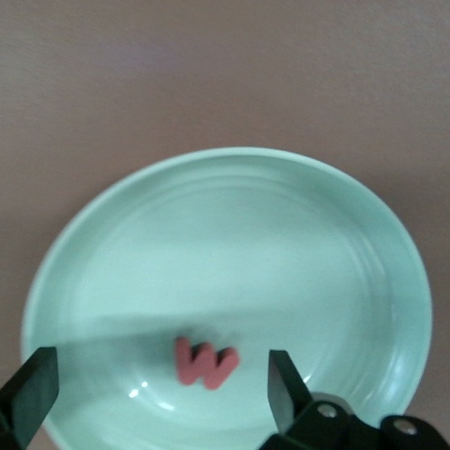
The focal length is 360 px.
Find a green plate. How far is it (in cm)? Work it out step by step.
Pixel: (255, 250)
Edges: (29, 298), (429, 298)
Apparent size = 429 - 29 = 400 px
Real size ~ 18.9 cm
Distance from the camera = focal length * real size / apparent size = 360 * 18.9 / 400 = 17.0 cm
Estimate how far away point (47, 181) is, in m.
0.18
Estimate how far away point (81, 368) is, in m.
0.19
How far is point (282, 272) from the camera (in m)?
0.19
